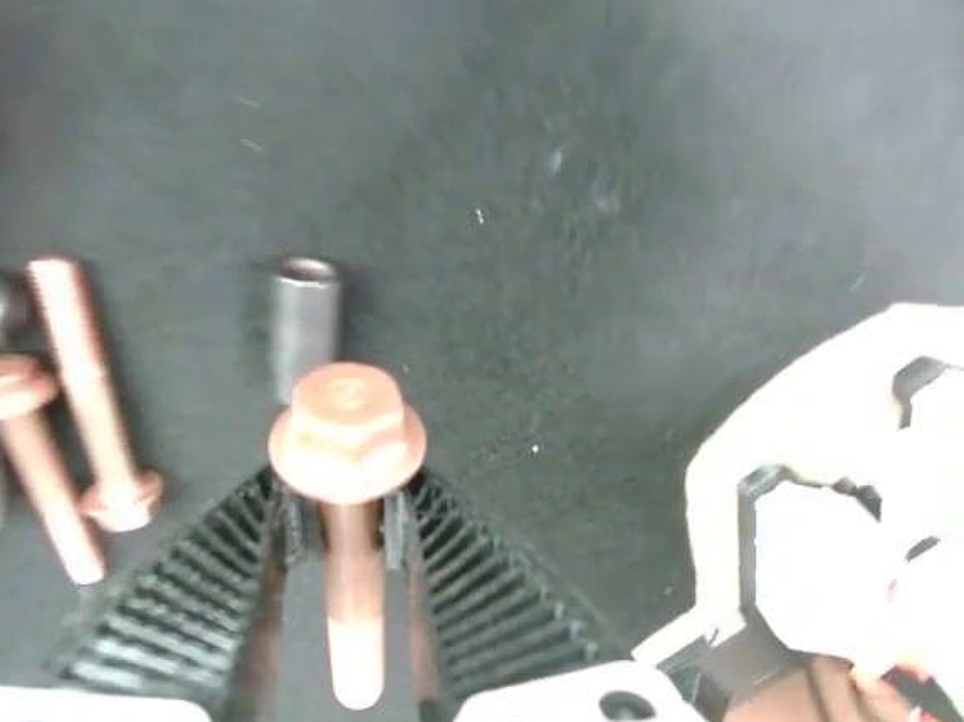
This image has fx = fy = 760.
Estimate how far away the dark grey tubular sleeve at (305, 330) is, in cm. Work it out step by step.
Real size: about 1.8 cm
Endpoints: (269, 330), (340, 330)
Apparent size = 340 - 269 = 71 px
Depth = focal length * real size / apparent size = 760 * 1.8 / 71 = 19.3 cm
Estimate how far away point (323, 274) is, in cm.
18.9
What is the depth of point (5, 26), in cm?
16.1
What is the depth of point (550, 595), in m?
0.095
